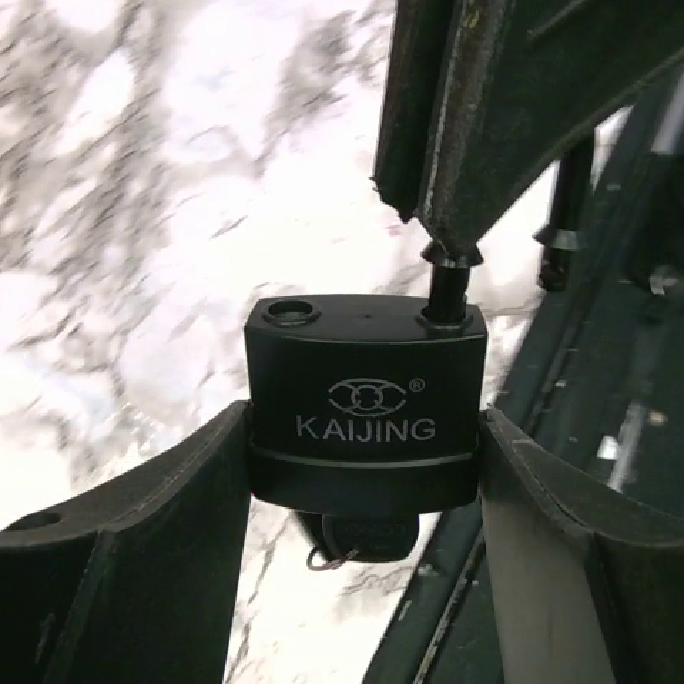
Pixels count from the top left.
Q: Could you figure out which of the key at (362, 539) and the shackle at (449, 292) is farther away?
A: the key
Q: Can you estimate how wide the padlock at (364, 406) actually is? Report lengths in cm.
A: 5.2 cm
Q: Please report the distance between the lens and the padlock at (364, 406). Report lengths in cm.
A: 12.3 cm
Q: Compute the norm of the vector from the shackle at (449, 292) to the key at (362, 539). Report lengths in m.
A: 0.069 m
